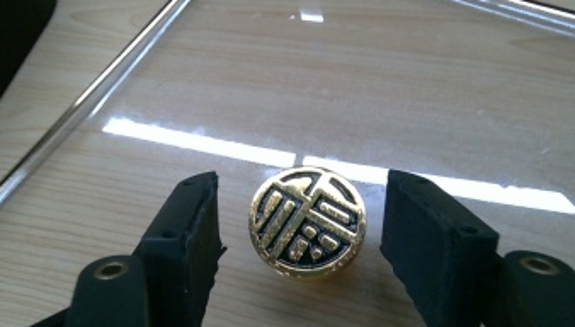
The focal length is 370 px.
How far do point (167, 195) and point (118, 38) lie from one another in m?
0.097

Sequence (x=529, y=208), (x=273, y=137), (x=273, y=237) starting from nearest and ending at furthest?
1. (x=273, y=237)
2. (x=529, y=208)
3. (x=273, y=137)

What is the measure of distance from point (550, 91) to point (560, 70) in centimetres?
1.0

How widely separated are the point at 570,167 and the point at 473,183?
31 mm

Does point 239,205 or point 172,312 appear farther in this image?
point 239,205

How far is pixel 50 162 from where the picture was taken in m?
0.161

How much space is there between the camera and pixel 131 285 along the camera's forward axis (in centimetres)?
5.9

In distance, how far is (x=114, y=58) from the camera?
182 mm

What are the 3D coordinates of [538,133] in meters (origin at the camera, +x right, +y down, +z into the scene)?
(0.088, -0.010, 0.134)

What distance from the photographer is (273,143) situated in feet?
0.486

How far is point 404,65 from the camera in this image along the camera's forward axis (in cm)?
15.4

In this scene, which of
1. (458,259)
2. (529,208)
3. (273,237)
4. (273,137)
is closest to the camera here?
(458,259)

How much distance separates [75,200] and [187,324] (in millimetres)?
109

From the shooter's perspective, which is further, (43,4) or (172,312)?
(43,4)

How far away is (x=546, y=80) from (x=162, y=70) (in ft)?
0.524

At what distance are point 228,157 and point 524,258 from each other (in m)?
0.106

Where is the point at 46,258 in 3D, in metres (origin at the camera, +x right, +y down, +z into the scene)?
(-0.096, 0.038, 0.141)

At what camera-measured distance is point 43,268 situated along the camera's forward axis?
14.0 centimetres

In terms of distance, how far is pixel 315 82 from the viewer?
157mm

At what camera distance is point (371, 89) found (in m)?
0.152

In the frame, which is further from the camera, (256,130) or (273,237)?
(256,130)

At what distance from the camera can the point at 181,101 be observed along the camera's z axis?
0.539ft

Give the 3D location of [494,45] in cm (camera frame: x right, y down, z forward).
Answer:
(8.2, -4.7, 15.2)
